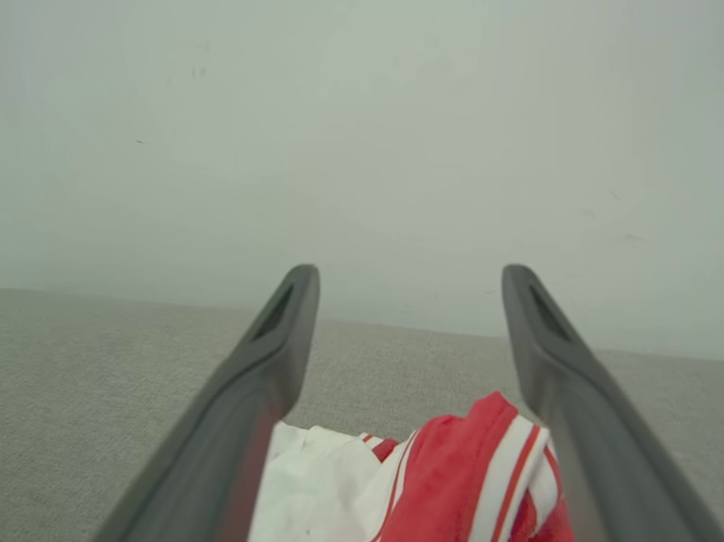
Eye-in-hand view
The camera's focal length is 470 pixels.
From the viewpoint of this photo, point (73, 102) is 66.7 centimetres away.
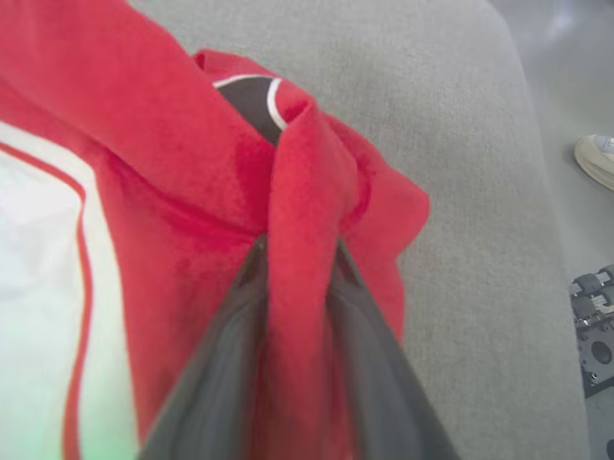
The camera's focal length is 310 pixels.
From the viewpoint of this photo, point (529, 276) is 17.2 centimetres away.
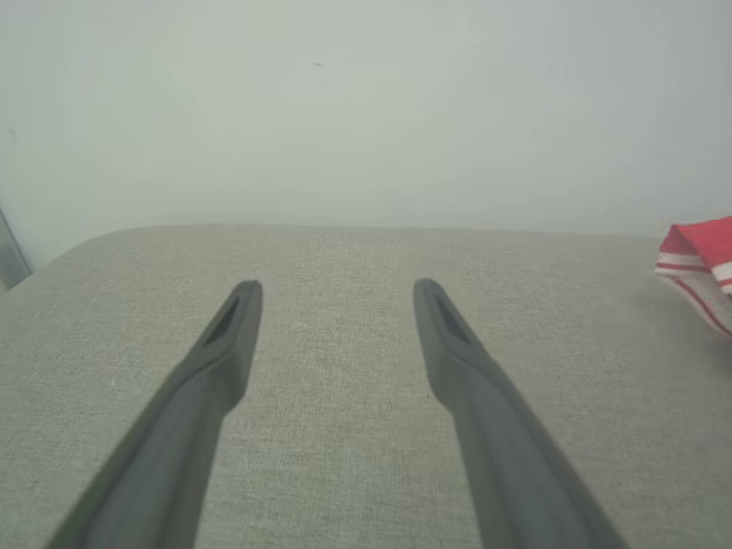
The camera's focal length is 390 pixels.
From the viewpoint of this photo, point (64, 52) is 51.1 centimetres away.
